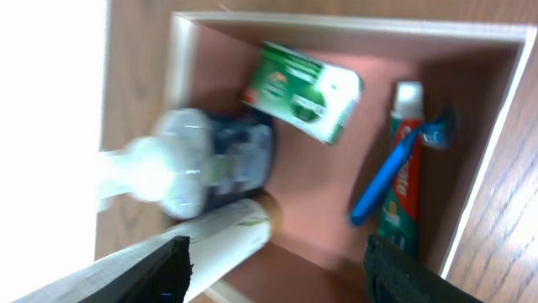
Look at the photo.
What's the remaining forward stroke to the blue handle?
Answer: Approx. 4.0 in.
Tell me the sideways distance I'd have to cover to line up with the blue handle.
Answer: 3.2 in right.
